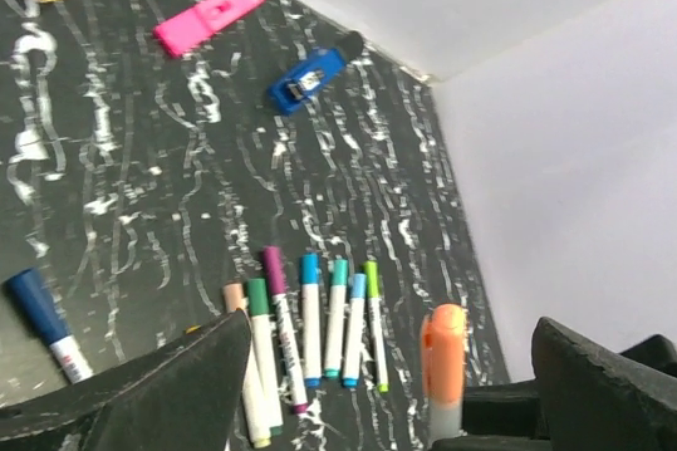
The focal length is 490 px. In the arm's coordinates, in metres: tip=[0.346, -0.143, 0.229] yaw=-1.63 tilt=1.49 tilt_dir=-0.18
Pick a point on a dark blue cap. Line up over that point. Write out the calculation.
Dark blue cap: pixel (32, 294)
Spot straight below the gripper: (35, 419)
Offset right in the picture ≈ -0.028 m
Offset up in the picture ≈ 0.057 m
Picture right, in the arm's axes = (cos(yaw), sin(yaw)) = (cos(-1.63), sin(-1.63)) = (-0.059, -0.998)
Picture up, in the arm's axes = (-sin(yaw), cos(yaw)) = (0.998, -0.059)
Move = offset right · picture right + offset up · picture up = -0.028 · (-0.059, -0.998) + 0.057 · (0.998, -0.059) = (0.059, 0.025) m
Target = tip + move = (0.346, -0.143) + (0.059, 0.025) = (0.405, -0.118) m
Length of the move = √(0.059² + 0.025²) = 0.064 m
Lined up already (within 0.02 m)? 0.064 ≥ 0.02, so no
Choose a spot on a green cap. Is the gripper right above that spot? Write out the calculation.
Green cap: pixel (255, 285)
Spot straight below the gripper: (35, 419)
Offset right in the picture ≈ 0.113 m
Offset up in the picture ≈ 0.131 m
Picture right, in the arm's axes = (cos(yaw), sin(yaw)) = (cos(-1.63), sin(-1.63)) = (-0.059, -0.998)
Picture up, in the arm's axes = (-sin(yaw), cos(yaw)) = (0.998, -0.059)
Move = offset right · picture right + offset up · picture up = 0.113 · (-0.059, -0.998) + 0.131 · (0.998, -0.059) = (0.124, -0.121) m
Target = tip + move = (0.346, -0.143) + (0.124, -0.121) = (0.470, -0.264) m
Length of the move = √(0.124² + (-0.121)²) = 0.173 m
Lined up (within 0.02 m)? 0.173 ≥ 0.02, so no
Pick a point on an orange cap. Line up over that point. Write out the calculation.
Orange cap: pixel (445, 328)
Spot straight below the gripper: (35, 419)
Offset right in the picture ≈ 0.058 m
Offset up in the picture ≈ 0.024 m
Picture right, in the arm's axes = (cos(yaw), sin(yaw)) = (cos(-1.63), sin(-1.63)) = (-0.059, -0.998)
Picture up, in the arm's axes = (-sin(yaw), cos(yaw)) = (0.998, -0.059)
Move = offset right · picture right + offset up · picture up = 0.058 · (-0.059, -0.998) + 0.024 · (0.998, -0.059) = (0.021, -0.059) m
Target = tip + move = (0.346, -0.143) + (0.021, -0.059) = (0.367, -0.202) m
Length of the move = √(0.021² + (-0.059)²) = 0.063 m
Lined up already (within 0.02 m)? 0.063 ≥ 0.02, so no
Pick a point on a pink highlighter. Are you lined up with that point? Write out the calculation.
Pink highlighter: pixel (194, 27)
Spot straight below the gripper: (35, 419)
Offset right in the picture ≈ -0.001 m
Offset up in the picture ≈ 0.329 m
Picture right, in the arm's axes = (cos(yaw), sin(yaw)) = (cos(-1.63), sin(-1.63)) = (-0.059, -0.998)
Picture up, in the arm's axes = (-sin(yaw), cos(yaw)) = (0.998, -0.059)
Move = offset right · picture right + offset up · picture up = -0.001 · (-0.059, -0.998) + 0.329 · (0.998, -0.059) = (0.328, -0.018) m
Target = tip + move = (0.346, -0.143) + (0.328, -0.018) = (0.674, -0.161) m
Length of the move = √(0.328² + (-0.018)²) = 0.328 m
Lined up (within 0.02 m)? 0.328 ≥ 0.02, so no
